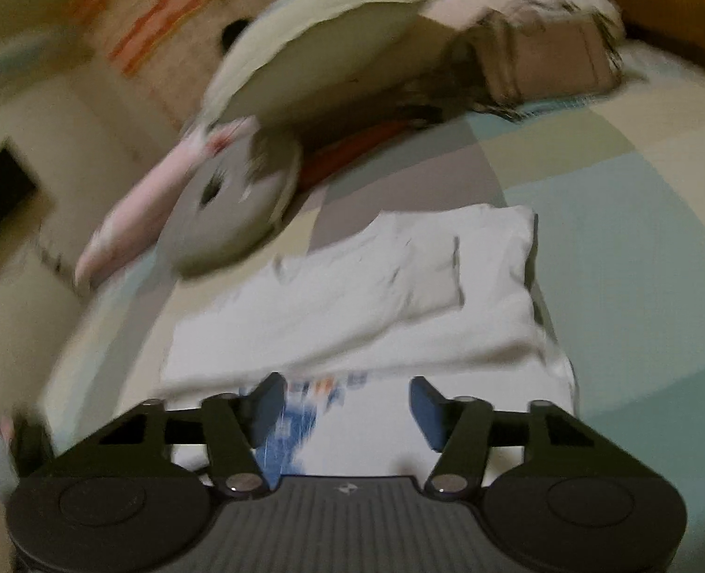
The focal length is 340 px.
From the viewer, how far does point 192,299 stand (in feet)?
1.76

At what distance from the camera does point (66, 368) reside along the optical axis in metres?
0.81

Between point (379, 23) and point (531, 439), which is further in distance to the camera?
point (379, 23)

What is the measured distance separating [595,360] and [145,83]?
2.96m

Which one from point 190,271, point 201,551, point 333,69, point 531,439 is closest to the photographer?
point 201,551

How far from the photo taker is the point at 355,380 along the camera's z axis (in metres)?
0.26

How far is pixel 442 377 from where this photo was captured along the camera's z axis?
0.22 meters

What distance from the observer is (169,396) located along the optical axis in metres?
0.37

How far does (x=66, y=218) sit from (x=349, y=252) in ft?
7.00

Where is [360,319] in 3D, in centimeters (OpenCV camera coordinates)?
(0.7, 2.7, 29.0)

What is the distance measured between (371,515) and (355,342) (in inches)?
9.03

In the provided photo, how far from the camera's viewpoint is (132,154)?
2131 mm

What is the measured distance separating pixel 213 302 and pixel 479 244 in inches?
14.67

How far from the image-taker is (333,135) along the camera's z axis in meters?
0.63

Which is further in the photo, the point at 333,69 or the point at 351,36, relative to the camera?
the point at 333,69

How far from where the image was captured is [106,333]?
0.74 m

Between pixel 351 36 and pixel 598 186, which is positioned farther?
pixel 351 36

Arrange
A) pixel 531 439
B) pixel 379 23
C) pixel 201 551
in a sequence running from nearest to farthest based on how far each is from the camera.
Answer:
pixel 201 551
pixel 531 439
pixel 379 23

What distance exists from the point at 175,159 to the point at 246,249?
1.424 feet

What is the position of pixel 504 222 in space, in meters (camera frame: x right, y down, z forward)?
(0.129, -0.055, 0.274)

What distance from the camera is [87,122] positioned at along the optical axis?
5.810 ft

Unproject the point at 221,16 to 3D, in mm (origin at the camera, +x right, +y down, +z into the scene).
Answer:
(-837, -1776, 1646)

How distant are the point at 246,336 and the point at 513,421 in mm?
331
